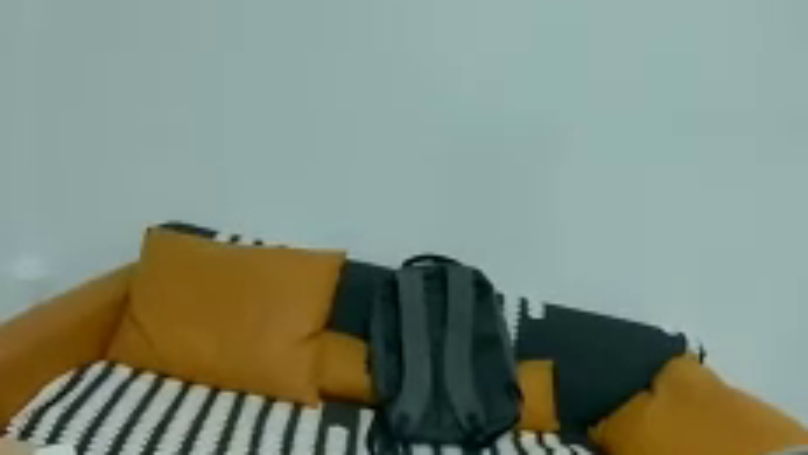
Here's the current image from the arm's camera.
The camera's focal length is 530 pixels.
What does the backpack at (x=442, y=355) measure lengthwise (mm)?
463 millimeters
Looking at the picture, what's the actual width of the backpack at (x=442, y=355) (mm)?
322 millimeters
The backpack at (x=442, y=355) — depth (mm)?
1198 millimeters
